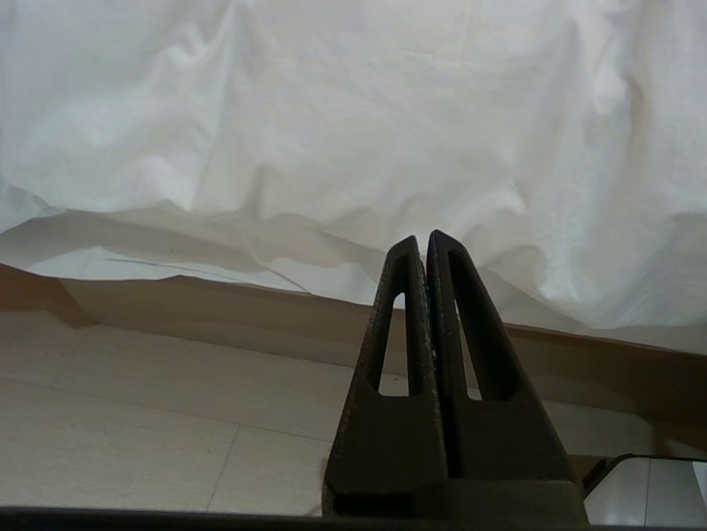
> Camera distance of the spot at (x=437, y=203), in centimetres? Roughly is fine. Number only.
34
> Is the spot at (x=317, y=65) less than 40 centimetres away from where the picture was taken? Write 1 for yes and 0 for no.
1
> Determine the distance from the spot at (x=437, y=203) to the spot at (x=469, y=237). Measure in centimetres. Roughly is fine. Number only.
3
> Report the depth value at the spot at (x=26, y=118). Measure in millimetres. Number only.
369
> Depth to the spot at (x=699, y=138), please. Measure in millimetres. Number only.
285
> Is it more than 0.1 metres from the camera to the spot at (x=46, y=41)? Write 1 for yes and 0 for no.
1
